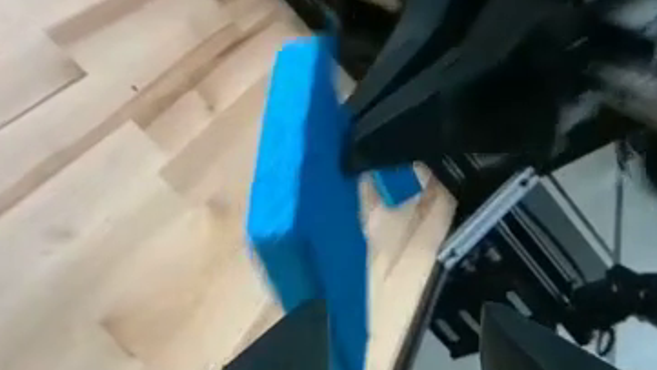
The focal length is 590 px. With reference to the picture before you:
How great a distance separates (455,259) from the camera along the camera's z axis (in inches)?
26.46

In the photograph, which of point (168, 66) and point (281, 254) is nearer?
point (281, 254)

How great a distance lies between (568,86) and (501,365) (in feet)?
0.384

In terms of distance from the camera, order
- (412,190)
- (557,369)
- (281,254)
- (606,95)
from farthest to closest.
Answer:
(412,190) → (606,95) → (281,254) → (557,369)

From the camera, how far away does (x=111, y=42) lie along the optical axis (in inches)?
19.40

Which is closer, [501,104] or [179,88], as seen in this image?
[501,104]

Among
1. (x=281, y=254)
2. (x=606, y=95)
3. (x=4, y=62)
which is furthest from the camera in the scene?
(x=4, y=62)

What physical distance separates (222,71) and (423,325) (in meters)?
0.318

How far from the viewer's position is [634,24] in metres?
0.179

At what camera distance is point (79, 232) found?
40.5 cm

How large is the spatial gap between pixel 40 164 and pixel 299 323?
370 millimetres

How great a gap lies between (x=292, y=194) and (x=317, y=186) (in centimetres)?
1.6

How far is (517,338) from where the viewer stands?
0.086 metres

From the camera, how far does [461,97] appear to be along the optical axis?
182 millimetres

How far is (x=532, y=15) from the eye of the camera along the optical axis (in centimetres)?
17.4

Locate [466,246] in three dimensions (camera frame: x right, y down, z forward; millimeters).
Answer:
(162, 73, 679)

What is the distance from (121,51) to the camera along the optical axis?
0.496 m

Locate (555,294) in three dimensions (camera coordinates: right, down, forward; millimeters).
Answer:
(310, 148, 778)

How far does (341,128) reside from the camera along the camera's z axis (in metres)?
0.174

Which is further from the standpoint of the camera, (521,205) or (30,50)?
(521,205)

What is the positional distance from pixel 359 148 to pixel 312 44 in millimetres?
34

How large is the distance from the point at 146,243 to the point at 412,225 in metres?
0.317

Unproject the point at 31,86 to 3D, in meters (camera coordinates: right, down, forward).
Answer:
(-0.208, -0.068, 0.430)
